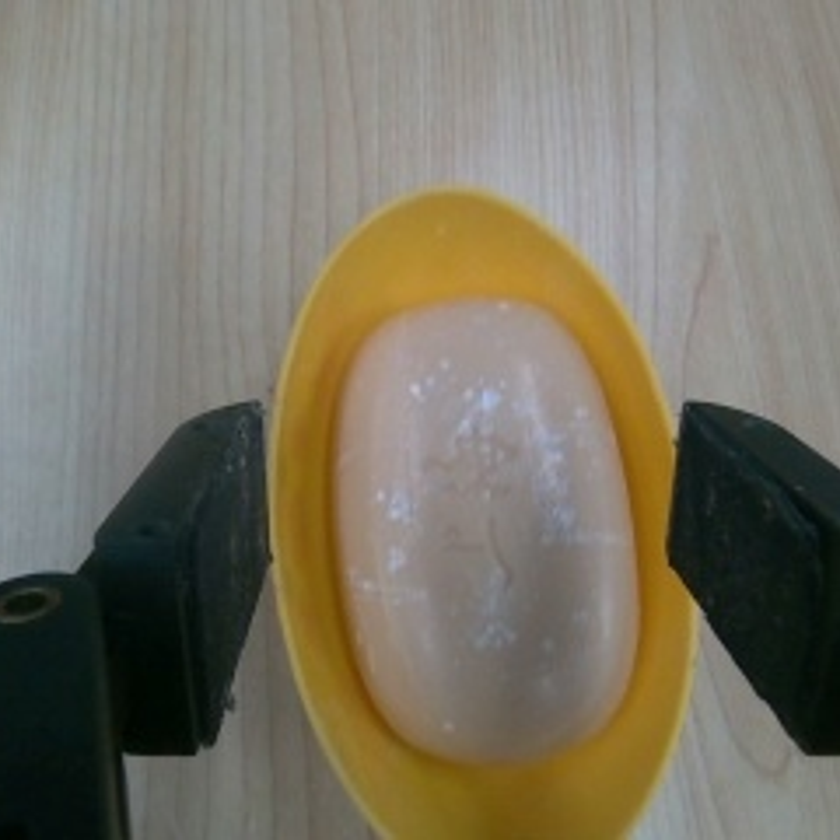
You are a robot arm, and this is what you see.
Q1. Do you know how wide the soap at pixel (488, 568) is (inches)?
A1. 2.1 in

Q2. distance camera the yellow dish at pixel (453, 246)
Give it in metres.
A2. 0.154 m

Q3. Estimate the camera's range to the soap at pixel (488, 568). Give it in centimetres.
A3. 13.8 cm

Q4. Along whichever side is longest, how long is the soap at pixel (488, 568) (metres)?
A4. 0.086 m

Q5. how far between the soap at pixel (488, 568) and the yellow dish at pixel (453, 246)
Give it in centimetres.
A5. 6.4 cm

